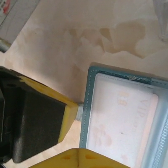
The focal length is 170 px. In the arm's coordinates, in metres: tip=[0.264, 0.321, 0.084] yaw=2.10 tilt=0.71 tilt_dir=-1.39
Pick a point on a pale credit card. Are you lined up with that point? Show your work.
Pale credit card: at (124, 122)
Where the gripper would land, going straight down: (125, 121)
Offset right in the image ≈ -0.001 m
Offset up in the image ≈ -0.001 m
Image right, in the arm's axes = (cos(yaw), sin(yaw)) = (cos(2.10), sin(2.10)) = (-0.505, 0.863)
Image up, in the arm's axes = (-sin(yaw), cos(yaw)) = (-0.863, -0.505)
Move = offset right * image right + offset up * image up = -0.001 * (-0.505, 0.863) + (-0.001) * (-0.863, -0.505) = (0.001, 0.000) m
Goal = tip + move = (0.264, 0.321) + (0.001, 0.000) = (0.265, 0.321) m
Length of the move = sqrt(0.001^2 + 0.000^2) = 0.001 m
Lined up (within 0.02 m)? 0.001 < 0.02, so yes
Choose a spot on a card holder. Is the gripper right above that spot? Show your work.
Card holder: at (87, 92)
Where the gripper would land, going straight down: (125, 121)
Offset right in the image ≈ -0.042 m
Offset up in the image ≈ 0.019 m
Image right, in the arm's axes = (cos(yaw), sin(yaw)) = (cos(2.10), sin(2.10)) = (-0.505, 0.863)
Image up, in the arm's axes = (-sin(yaw), cos(yaw)) = (-0.863, -0.505)
Move = offset right * image right + offset up * image up = -0.042 * (-0.505, 0.863) + 0.019 * (-0.863, -0.505) = (0.005, -0.046) m
Goal = tip + move = (0.264, 0.321) + (0.005, -0.046) = (0.269, 0.275) m
Length of the move = sqrt(0.005^2 + (-0.046)^2) = 0.046 m
Lined up (within 0.02 m)? 0.046 >= 0.02, so no
